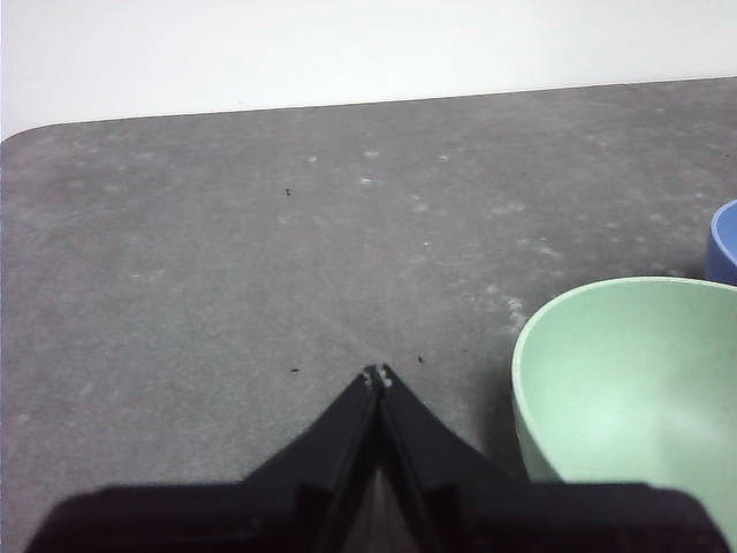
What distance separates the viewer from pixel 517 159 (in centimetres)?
57.2

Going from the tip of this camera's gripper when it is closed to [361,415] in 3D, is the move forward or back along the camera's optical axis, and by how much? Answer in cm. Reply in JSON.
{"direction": "back", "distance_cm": 3.1}

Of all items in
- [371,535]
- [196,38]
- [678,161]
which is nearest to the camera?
[371,535]

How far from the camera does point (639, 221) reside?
0.448m

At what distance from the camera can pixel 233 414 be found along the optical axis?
0.923 feet

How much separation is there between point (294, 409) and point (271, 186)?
30.6 centimetres

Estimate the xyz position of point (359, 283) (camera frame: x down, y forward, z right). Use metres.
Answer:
(0.005, 0.380, -0.013)

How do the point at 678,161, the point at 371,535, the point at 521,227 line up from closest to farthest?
the point at 371,535 → the point at 521,227 → the point at 678,161

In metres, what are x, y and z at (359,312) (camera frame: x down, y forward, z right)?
(0.024, 0.352, -0.012)

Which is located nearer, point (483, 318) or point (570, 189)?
point (483, 318)

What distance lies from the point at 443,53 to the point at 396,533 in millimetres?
755

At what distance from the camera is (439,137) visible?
0.639m

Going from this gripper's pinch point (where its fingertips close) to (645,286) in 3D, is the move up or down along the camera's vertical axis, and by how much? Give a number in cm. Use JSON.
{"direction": "up", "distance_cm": 2.3}

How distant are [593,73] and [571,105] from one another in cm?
12.1

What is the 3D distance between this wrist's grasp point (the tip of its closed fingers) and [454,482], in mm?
57

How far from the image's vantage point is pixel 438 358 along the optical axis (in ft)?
1.027

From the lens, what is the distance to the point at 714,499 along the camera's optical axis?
0.706 ft

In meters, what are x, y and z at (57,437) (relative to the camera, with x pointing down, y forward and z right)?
(0.083, 0.272, -0.166)

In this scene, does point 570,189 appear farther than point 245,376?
Yes

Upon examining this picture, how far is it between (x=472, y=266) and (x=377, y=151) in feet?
0.852

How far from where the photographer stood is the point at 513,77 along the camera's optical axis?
2.583ft

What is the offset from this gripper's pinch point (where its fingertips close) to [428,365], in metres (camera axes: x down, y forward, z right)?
(0.025, 0.175, 0.030)

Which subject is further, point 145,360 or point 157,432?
point 145,360

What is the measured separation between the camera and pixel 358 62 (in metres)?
0.741

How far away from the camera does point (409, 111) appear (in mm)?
730

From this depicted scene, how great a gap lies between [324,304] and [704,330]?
8.72 inches

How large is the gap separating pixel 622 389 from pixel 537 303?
110mm
